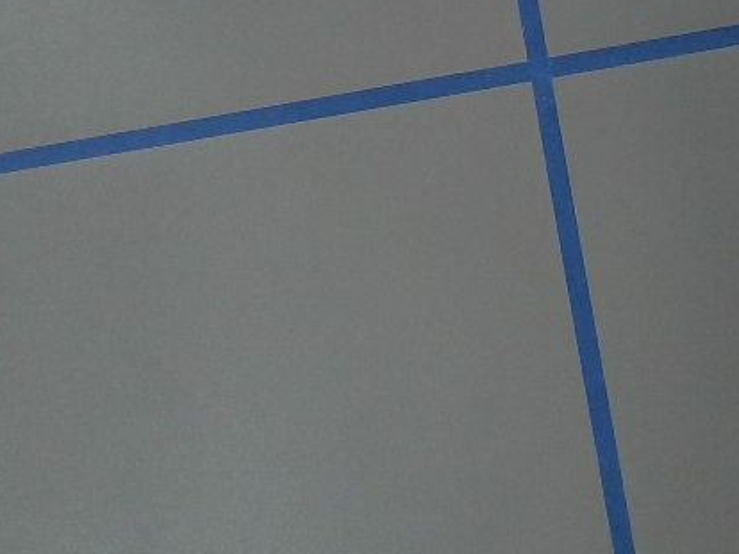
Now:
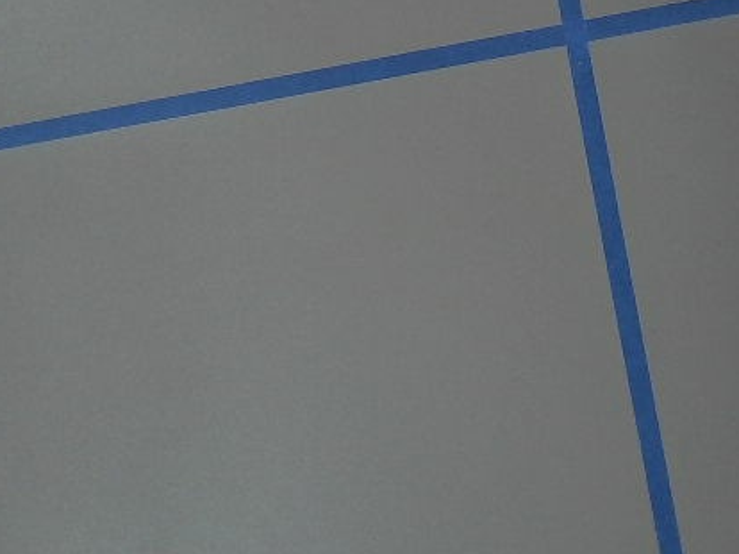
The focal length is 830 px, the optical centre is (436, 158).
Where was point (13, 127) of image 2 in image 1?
[10, 153]
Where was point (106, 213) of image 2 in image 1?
[97, 235]
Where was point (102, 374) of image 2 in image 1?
[92, 387]
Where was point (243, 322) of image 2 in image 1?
[225, 339]
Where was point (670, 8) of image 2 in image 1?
[629, 47]
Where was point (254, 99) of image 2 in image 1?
[237, 128]
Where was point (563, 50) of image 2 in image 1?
[528, 86]
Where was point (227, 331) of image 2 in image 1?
[210, 347]
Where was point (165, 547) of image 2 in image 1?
[149, 551]
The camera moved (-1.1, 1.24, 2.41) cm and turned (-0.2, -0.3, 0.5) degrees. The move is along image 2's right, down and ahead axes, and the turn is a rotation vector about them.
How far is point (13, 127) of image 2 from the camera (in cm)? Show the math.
Match in image 1: (10, 153)
Lens distortion: small
Without the rotation = (10, 153) rotated by (0.2, 0.3, -0.5) degrees = (15, 154)
Shift in y = 154 - 127 = 27 px
Pixels from centre = 154 - 158 = -4 px
Depth = (focal length × move down - pixels from centre × move ahead) / shift = (830 × 1.24 - (-4) × 2.41) / 27 = (1029.2 - (-9.64)) / 27 = 1038.84 / 27 = 38.5 cm
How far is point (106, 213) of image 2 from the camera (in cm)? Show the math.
Match in image 1: (97, 235)
Lens distortion: small
Without the rotation = (97, 235) rotated by (0.2, 0.3, -0.5) degrees = (103, 235)
Shift in y = 235 - 213 = 22 px
Pixels from centre = 235 - 158 = 77 px
Depth = (focal length × move down - pixels from centre × move ahead) / shift = (830 × 1.24 - 77 × 2.41) / 22 = (1029.2 - 185.57) / 22 = 843.63 / 22 = 38.3 cm
